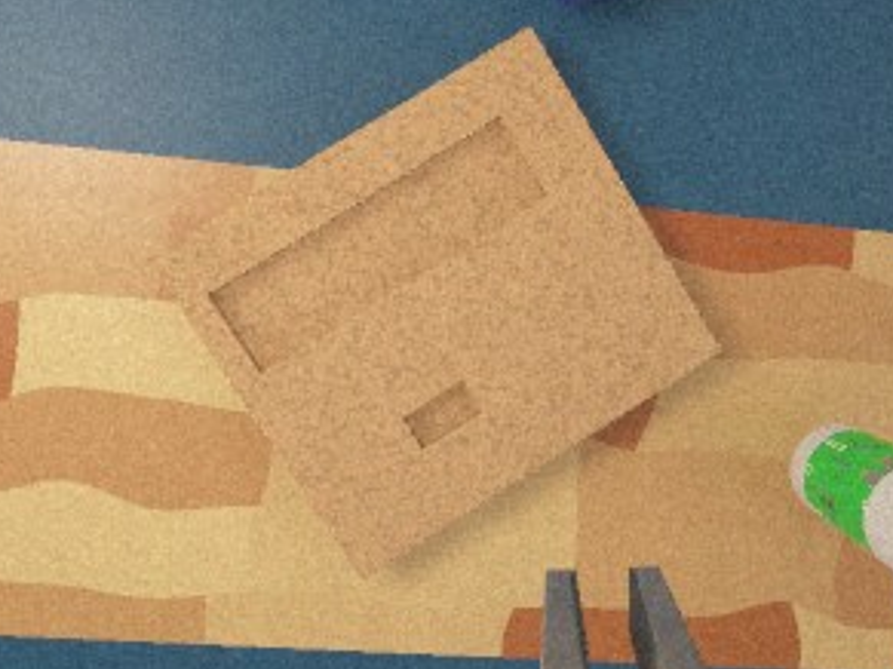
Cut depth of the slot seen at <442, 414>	6 mm
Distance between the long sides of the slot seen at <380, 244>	42 mm
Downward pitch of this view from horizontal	83 degrees
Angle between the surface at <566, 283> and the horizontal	0 degrees
